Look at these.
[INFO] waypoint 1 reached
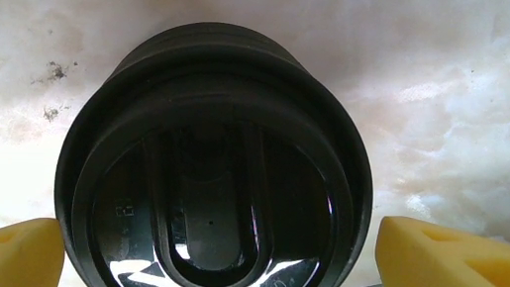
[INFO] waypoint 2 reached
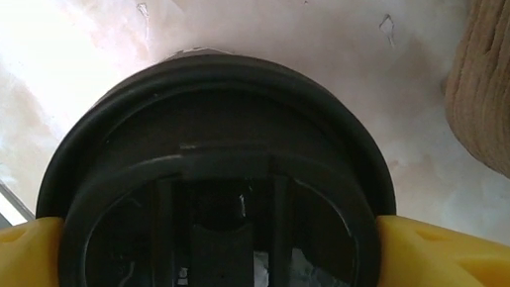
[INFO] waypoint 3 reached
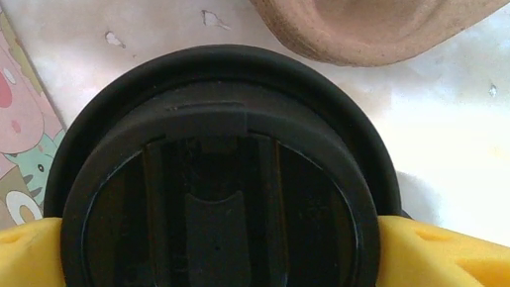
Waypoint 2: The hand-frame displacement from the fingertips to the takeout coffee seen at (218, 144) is 0 centimeters left, 3 centimeters up and 1 centimeter back.
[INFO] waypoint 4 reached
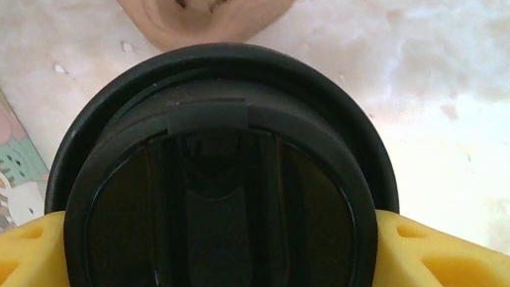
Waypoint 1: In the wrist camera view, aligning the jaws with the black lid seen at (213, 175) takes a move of 0 centimeters left and 1 centimeter up.
